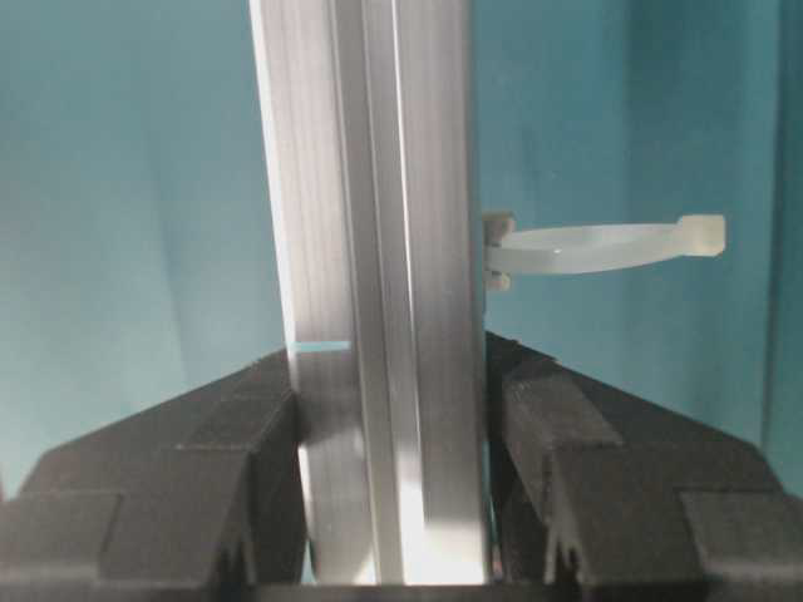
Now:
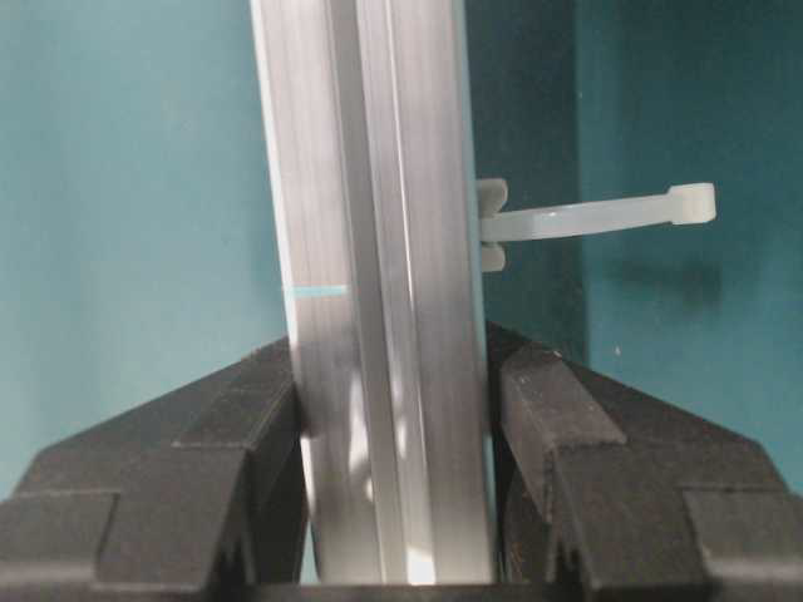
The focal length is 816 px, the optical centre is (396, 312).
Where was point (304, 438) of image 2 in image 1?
moved
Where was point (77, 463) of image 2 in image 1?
on the gripper
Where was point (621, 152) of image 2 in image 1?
[539, 85]
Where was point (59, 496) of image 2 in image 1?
on the gripper
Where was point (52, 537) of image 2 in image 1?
on the gripper
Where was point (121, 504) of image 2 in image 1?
on the gripper
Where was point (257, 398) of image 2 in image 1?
on the gripper
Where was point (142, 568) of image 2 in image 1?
on the gripper
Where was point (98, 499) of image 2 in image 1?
on the gripper
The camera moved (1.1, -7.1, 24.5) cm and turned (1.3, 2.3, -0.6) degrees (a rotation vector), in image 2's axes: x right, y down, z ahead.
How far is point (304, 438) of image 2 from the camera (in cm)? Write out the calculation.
Same point in image 1: it moved, so can't triangulate
Estimated depth ≈ 11.7 cm
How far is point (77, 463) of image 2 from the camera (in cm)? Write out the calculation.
Same point in image 1: it moves with the camera, so can't triangulate
Estimated depth ≈ 8.4 cm
